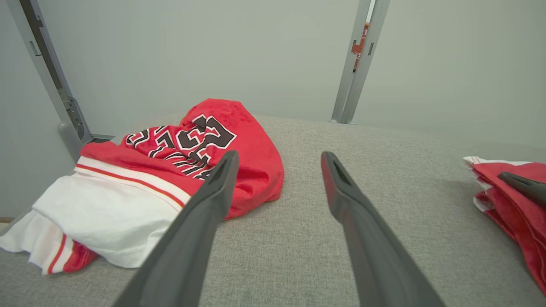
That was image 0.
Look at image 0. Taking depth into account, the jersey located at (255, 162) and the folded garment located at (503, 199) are 11.0 inches apart.
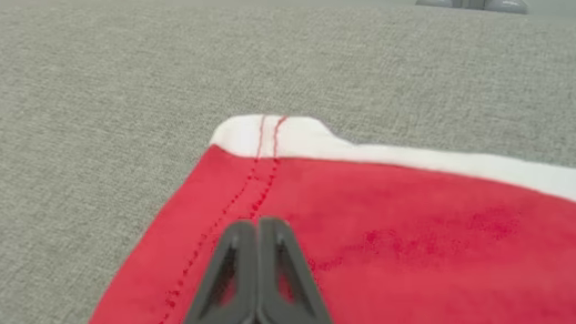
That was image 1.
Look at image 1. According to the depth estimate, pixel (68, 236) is 6.9 inches from the camera.
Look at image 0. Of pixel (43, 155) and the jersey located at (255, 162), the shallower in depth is the jersey located at (255, 162).
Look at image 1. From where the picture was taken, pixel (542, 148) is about 7.5 inches away.
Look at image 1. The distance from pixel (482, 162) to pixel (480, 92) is 2.4 inches.
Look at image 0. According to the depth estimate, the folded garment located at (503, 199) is 8.7 inches from the camera.
